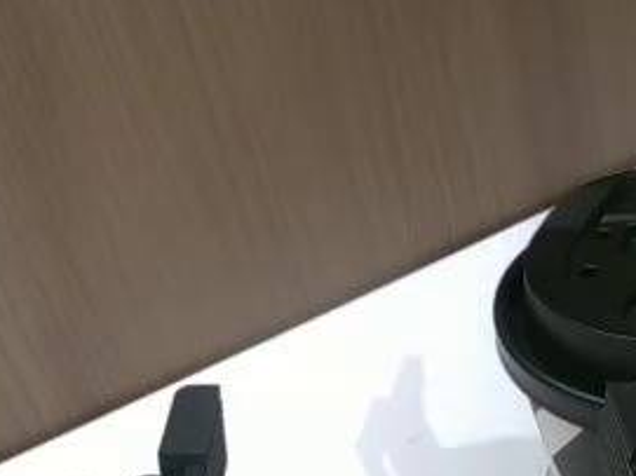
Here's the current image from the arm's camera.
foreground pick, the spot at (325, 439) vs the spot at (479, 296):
the spot at (325, 439)
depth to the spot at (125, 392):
374 millimeters
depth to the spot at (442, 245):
413 millimeters
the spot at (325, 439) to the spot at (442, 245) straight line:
116 millimeters
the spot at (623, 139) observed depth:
436 millimeters
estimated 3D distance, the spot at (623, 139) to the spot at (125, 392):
255 millimeters
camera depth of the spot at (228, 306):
380 millimeters
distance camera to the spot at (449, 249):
418 millimeters
